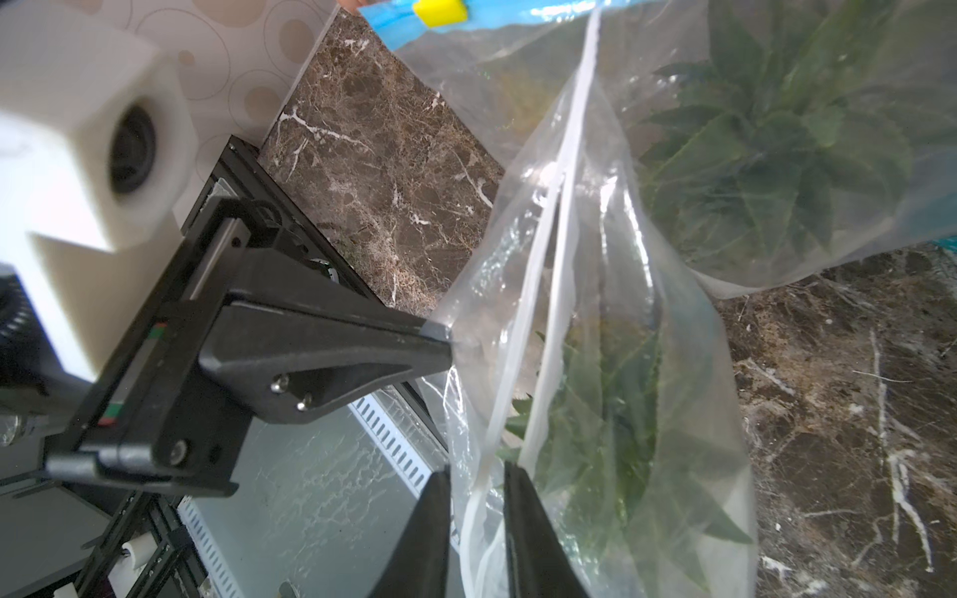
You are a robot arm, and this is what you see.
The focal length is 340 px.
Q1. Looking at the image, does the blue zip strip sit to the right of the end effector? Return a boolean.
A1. false

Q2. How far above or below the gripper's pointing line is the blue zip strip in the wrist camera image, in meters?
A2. up 0.113 metres

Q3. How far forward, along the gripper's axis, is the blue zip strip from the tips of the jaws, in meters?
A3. 0.065 metres

